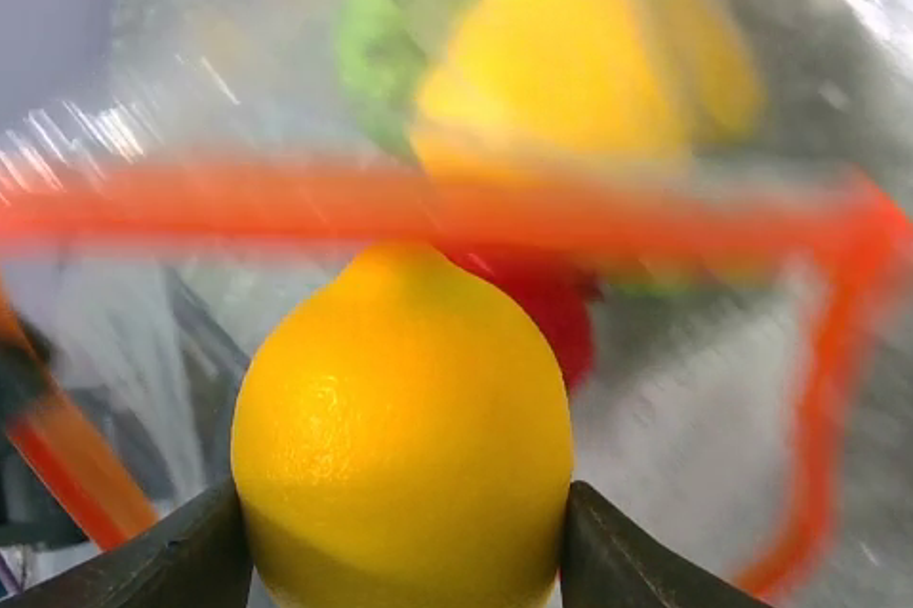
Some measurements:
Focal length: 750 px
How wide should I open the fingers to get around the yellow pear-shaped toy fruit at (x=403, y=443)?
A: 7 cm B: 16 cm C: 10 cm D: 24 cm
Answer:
A
